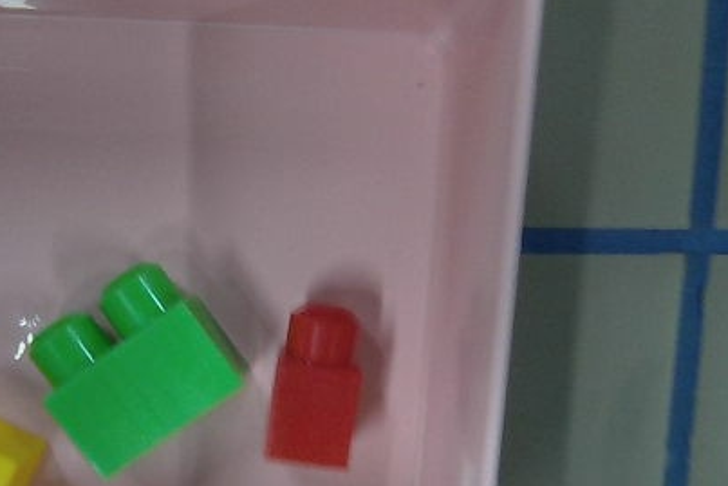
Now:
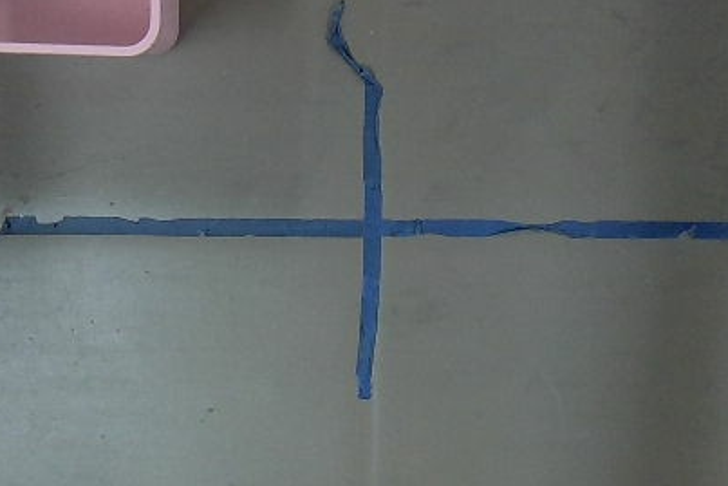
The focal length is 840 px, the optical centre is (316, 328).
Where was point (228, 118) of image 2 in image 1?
out of view
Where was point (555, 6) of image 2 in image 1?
out of view
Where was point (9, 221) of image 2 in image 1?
out of view
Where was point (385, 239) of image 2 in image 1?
out of view
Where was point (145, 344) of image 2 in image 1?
out of view
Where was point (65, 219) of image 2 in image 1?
out of view
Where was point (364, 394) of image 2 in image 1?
out of view
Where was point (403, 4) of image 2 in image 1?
out of view
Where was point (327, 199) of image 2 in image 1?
out of view
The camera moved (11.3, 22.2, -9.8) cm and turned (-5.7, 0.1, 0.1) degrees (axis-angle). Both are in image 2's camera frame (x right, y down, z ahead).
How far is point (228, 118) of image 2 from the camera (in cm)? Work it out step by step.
In image 1: out of view, so can't triangulate
Estimated depth ≈ 46.4 cm
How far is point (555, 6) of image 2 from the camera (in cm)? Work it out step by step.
In image 1: out of view, so can't triangulate
Estimated depth ≈ 44.8 cm
